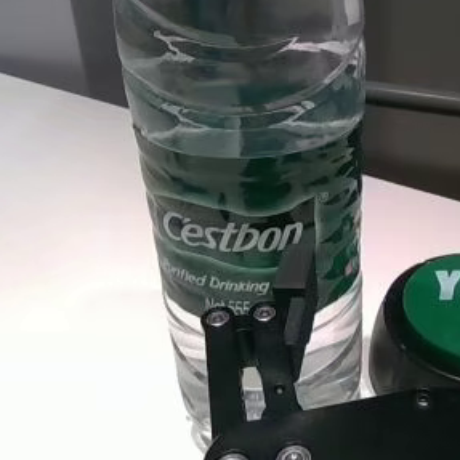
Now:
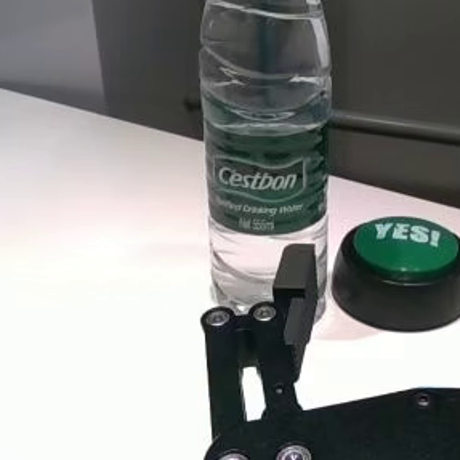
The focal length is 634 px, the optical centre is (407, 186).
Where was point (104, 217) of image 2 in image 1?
[55, 244]
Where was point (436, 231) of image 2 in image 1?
out of view
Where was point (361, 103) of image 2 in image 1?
[401, 77]
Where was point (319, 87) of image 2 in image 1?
[343, 58]
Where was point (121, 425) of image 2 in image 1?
out of view
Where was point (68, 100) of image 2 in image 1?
[45, 78]
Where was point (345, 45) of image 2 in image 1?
[383, 9]
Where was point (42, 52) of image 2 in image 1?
[11, 18]
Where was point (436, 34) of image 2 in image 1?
out of view
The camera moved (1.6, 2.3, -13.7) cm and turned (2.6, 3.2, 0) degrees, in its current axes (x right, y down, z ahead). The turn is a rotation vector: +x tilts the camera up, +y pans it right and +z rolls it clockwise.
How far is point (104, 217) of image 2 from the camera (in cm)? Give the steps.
Same point in image 1: (55, 244)
Lens distortion: small
Without the rotation = (55, 244) rotated by (-2.6, -3.2, 0) degrees = (5, 276)
Parallax in x = 5 - 104 = -99 px
Pixels from centre = 5 - 407 = -402 px
Depth = (focal length * move right - pixels from centre * move ahead) / parallax = (634 * 1.6 - (-402) * (-13.7)) / (-99) = (1014.4 - 5507.4) / (-99) = -4493 / (-99) = 45.4 cm
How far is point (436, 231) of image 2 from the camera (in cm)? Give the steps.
Same point in image 1: out of view, so can't triangulate
Depth by eye ≈ 38.8 cm
